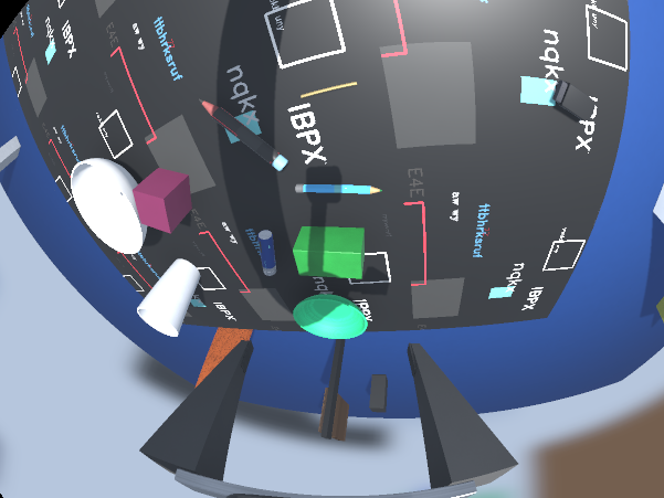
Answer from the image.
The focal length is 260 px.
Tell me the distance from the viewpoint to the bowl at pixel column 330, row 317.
41.5 centimetres
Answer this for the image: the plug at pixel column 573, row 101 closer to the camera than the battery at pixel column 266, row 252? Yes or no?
yes
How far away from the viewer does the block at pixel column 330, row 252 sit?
26.2 centimetres
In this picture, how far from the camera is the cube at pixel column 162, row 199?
23.6 centimetres
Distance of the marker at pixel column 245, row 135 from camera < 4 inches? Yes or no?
no
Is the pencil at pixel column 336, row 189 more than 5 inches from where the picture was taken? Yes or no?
yes
